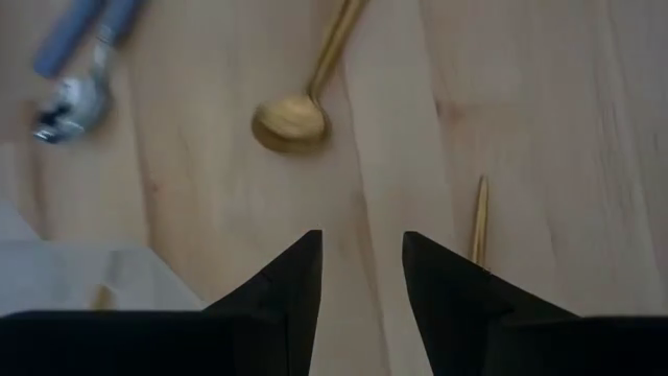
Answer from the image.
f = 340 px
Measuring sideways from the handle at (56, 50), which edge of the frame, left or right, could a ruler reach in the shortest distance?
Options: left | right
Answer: left
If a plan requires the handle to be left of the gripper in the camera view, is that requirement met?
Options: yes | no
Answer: yes
